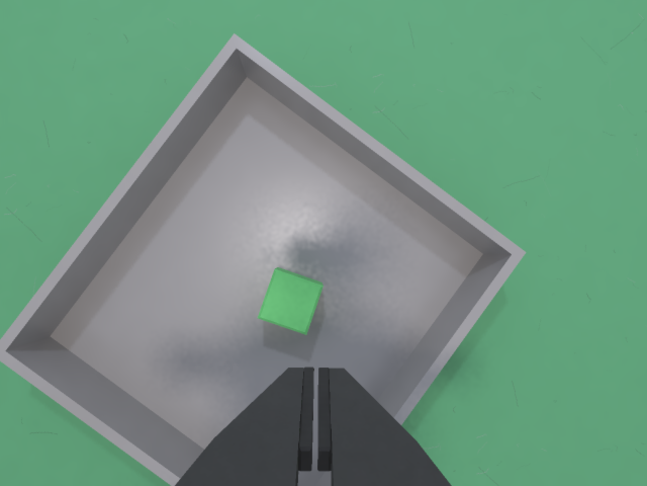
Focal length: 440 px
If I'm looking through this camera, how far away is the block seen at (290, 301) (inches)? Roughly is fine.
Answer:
It's about 7 inches away.
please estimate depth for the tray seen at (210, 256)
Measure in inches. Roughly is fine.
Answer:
About 8 inches.
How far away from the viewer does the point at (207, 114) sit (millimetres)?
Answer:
Looks like 199 millimetres.
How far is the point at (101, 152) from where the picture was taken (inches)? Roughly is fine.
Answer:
Estimated at 8 inches.
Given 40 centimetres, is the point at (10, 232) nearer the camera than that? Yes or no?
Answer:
Yes.
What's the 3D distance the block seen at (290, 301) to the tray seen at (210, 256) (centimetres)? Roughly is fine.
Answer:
Estimated: 5 centimetres.
